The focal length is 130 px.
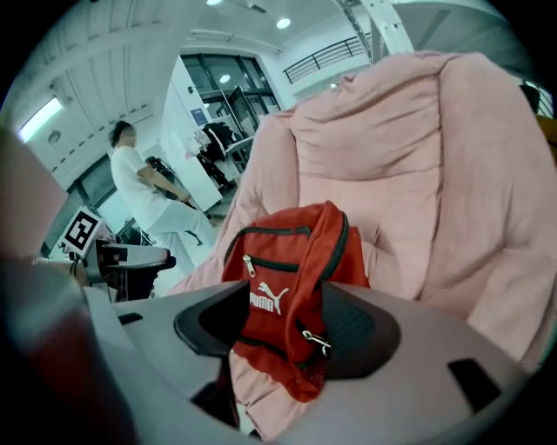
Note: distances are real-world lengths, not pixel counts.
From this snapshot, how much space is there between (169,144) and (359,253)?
3.133 m

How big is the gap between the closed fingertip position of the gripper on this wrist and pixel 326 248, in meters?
0.094

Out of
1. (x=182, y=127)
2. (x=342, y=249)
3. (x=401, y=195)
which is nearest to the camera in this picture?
(x=342, y=249)

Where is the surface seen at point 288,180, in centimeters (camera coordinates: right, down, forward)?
(2.0, -11.5, 37.6)

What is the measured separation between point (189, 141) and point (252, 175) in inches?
118.21

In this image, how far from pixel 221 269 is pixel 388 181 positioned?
1.419 feet

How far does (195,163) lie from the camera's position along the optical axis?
215.0 cm

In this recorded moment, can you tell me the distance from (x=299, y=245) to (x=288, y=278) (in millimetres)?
61

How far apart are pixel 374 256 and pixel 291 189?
27.6cm

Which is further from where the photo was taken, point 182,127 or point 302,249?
point 182,127

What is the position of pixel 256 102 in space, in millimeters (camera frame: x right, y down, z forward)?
(-864, -3986, 3570)

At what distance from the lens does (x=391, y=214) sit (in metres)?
0.212

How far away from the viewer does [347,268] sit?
0.165 m

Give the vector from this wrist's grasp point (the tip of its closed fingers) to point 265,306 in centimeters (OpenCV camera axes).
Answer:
(-2.1, 10.5, 10.5)

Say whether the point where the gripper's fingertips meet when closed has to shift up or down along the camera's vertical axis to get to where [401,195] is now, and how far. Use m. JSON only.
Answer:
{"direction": "up", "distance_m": 0.097}

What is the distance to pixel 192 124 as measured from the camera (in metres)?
2.192

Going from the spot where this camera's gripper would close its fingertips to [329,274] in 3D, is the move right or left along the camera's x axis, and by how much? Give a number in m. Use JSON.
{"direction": "right", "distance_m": 0.066}

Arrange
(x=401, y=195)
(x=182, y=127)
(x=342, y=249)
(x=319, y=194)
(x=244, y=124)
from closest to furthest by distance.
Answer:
(x=342, y=249) < (x=401, y=195) < (x=319, y=194) < (x=182, y=127) < (x=244, y=124)

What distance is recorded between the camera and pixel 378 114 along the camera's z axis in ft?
0.519

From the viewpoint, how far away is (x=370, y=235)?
0.849 ft

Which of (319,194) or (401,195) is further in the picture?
(319,194)

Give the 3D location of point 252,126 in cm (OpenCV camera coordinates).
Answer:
(-85.0, -275.4, 335.9)

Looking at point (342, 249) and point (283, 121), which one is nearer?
point (342, 249)

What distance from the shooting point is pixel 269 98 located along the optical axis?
3.932m

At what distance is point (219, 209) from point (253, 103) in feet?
12.920

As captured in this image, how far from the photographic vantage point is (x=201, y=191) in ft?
7.499

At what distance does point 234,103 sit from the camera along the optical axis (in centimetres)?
297.6
